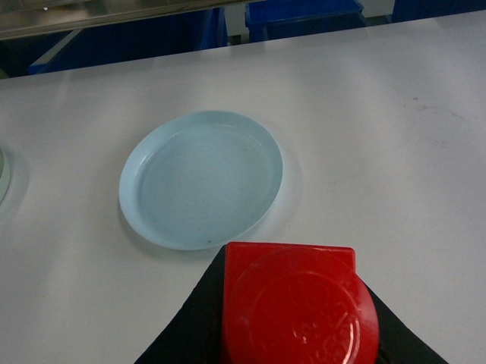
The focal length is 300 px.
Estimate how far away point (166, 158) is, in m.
0.371
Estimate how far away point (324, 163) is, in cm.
34.5
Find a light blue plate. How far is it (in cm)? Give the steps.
Location: (200, 181)
Endpoints: (126, 218), (276, 143)
Span in pixels = √((276 - 126)² + (218 - 143)²) = 168 px
Physical span ≈ 18.4 cm
Depth = focal length · physical span / span in pixels = 300 · 18.4 / 168 = 32.9 cm
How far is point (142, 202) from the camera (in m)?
0.340
